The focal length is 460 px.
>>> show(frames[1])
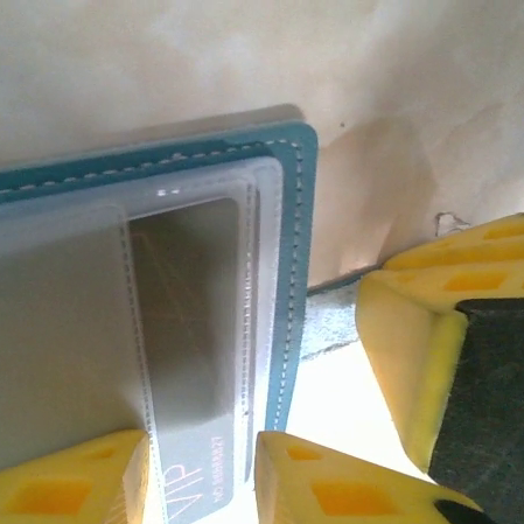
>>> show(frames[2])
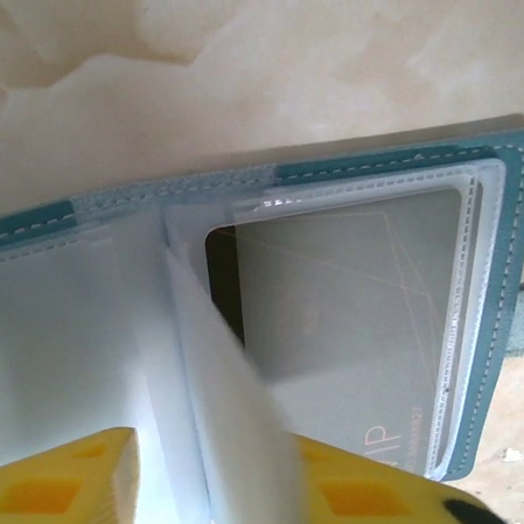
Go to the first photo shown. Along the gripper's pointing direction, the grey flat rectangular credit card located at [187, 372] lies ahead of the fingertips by 0.2 inches.
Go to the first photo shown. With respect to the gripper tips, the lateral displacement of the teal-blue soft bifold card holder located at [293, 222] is 0.7 inches to the right.
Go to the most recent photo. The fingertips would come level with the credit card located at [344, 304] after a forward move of 0.8 inches.
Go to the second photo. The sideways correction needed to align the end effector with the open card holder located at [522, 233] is 2.9 inches to the right.
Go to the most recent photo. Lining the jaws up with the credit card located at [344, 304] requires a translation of 1.3 inches to the right and 0.9 inches up.
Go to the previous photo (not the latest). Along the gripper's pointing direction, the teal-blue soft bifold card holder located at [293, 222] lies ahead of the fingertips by 0.6 inches.
